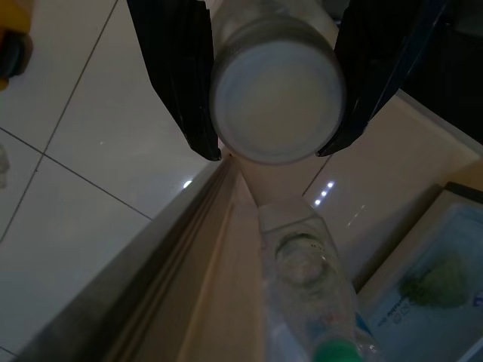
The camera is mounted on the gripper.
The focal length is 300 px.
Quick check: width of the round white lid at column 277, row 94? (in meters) approx. 0.035 m
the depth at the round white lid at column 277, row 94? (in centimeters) approx. 7.9 cm
